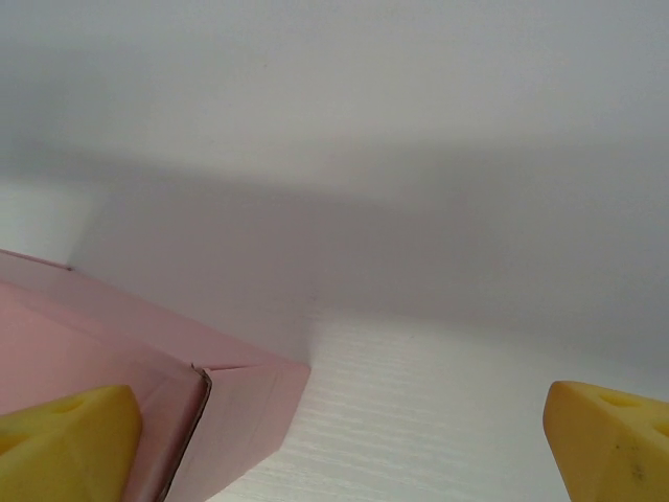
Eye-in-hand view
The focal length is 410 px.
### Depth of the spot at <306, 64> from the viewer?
Roughly 231 mm.

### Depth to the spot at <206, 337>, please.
Roughly 176 mm.

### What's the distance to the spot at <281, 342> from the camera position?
Roughly 194 mm.

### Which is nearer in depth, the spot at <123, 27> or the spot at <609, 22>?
The spot at <609, 22>.

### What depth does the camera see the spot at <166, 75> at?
Roughly 248 mm.

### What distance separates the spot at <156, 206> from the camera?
Roughly 226 mm.

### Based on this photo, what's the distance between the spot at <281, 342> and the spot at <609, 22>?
Roughly 229 mm.

